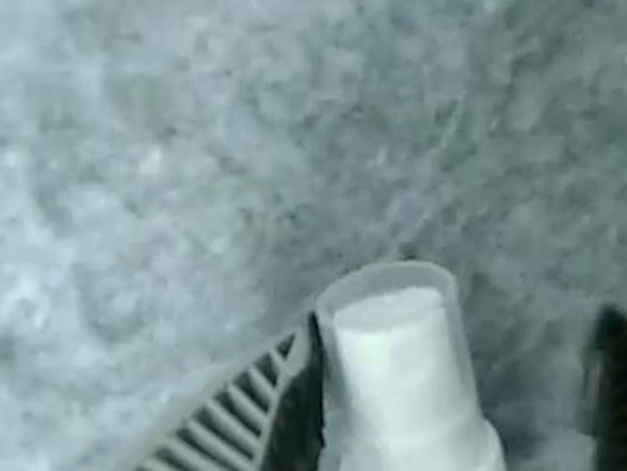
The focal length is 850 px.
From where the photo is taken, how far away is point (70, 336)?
0.119 metres

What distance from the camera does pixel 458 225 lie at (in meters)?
0.108

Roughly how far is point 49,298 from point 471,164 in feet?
0.191

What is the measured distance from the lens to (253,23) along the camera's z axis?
102 millimetres

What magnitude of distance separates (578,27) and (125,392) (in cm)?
7.7

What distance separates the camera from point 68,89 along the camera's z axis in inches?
4.21

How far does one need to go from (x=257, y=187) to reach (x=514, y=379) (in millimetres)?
44

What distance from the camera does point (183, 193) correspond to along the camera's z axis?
110 millimetres

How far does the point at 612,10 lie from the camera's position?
9.7 centimetres

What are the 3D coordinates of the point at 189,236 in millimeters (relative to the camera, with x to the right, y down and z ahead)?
(-16, 0, 112)

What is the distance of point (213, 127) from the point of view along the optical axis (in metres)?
0.107

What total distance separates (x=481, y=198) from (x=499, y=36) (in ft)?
0.066

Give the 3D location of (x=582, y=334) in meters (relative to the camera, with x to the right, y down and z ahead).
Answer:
(0.037, 0.013, 0.112)

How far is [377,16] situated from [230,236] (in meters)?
0.034

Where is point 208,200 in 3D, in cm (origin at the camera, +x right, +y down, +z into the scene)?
(-1.3, -0.4, 11.0)

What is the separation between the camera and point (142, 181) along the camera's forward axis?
0.362 feet

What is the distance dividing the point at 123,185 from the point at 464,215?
0.142 feet

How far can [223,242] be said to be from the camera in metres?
0.112
